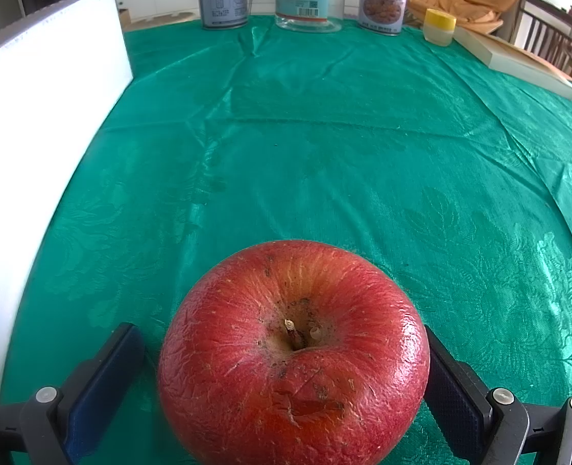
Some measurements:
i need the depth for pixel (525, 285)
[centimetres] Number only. 12.7
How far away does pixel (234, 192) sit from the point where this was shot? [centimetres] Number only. 15.8
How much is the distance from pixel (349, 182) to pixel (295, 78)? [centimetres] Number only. 12.8
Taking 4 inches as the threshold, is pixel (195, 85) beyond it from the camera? yes
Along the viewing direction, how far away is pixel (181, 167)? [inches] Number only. 6.7
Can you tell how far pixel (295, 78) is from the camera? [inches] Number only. 9.4
